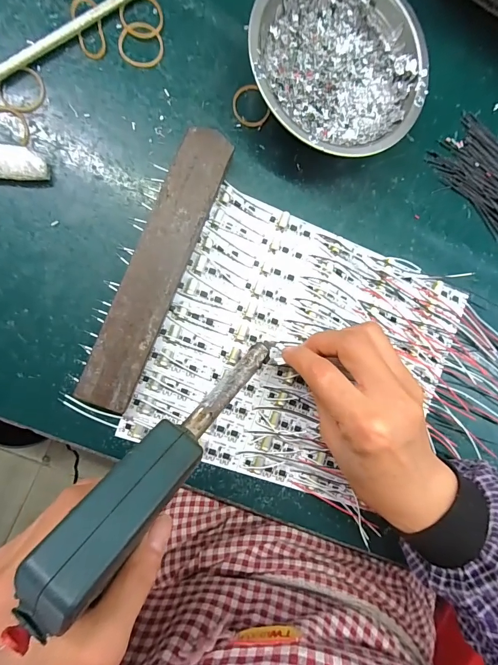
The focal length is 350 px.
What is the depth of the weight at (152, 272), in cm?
24.4
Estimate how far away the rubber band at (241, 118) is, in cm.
26.0
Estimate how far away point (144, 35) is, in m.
0.242
